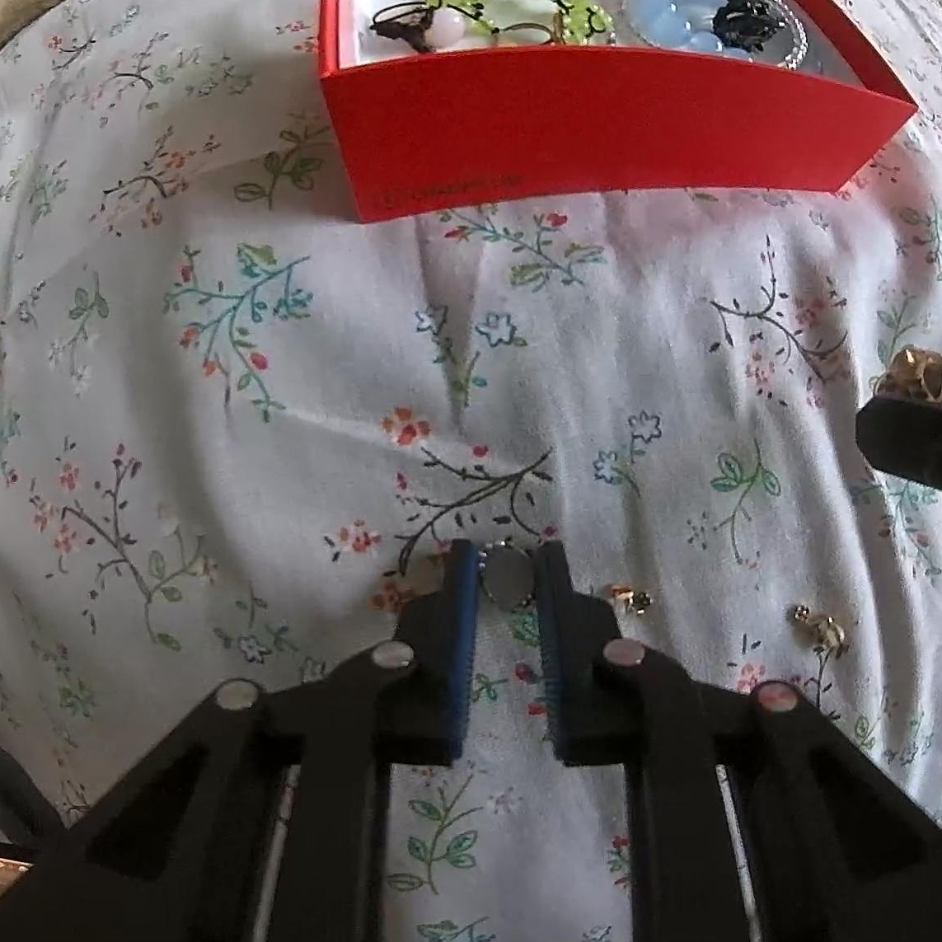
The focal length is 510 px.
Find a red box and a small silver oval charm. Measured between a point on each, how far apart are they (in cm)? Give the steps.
Red box: at (559, 125), depth: about 10.9 cm
Small silver oval charm: at (504, 568), depth: about 12.0 cm
Gap across the image: about 11.0 cm
Depth gap = 12.0 - 10.9 = 1.1 cm
Distance = sqrt(gap across the image^2 + depth gap^2) = sqrt(11.0^2 + 1.1^2) = 11.1 cm
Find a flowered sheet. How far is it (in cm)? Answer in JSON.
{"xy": [188, 419], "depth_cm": 11.7}
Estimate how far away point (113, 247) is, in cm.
12.5
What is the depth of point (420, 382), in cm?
12.4
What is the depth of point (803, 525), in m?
0.127
